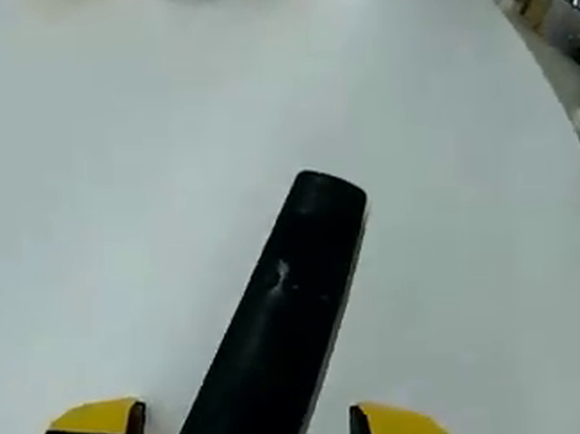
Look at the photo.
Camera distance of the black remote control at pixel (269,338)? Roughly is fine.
13 centimeters.
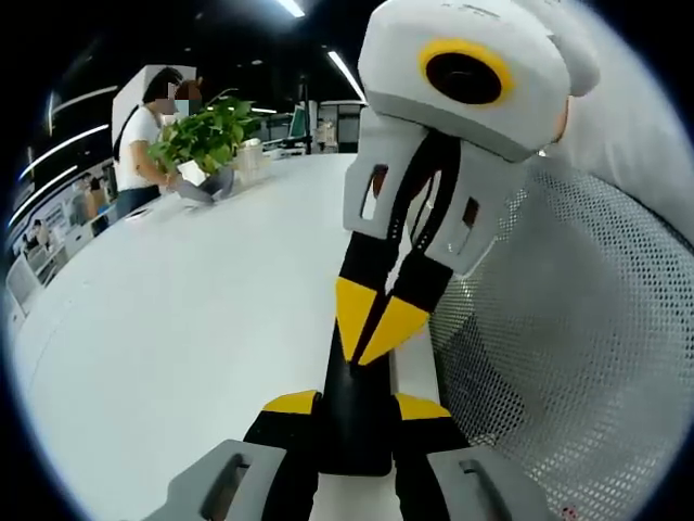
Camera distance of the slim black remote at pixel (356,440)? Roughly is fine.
9 centimeters.
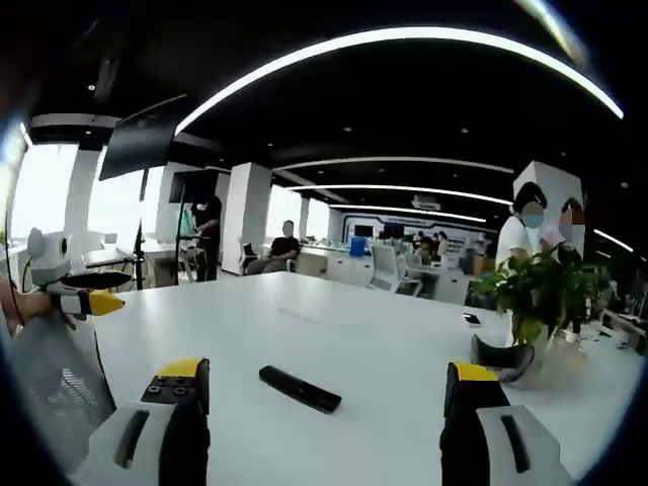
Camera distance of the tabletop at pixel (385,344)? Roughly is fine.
51 centimeters.
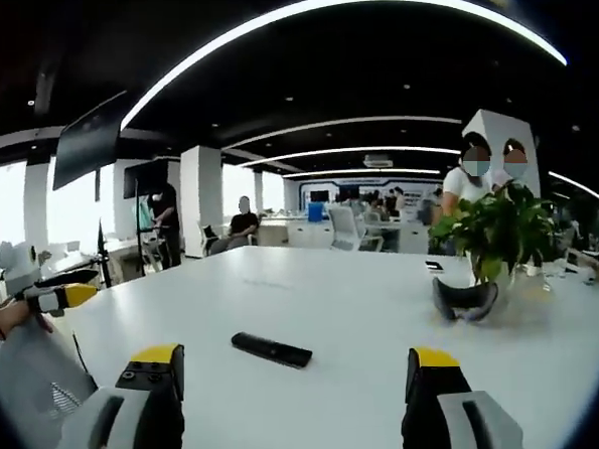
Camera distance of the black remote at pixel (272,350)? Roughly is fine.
30 centimeters.
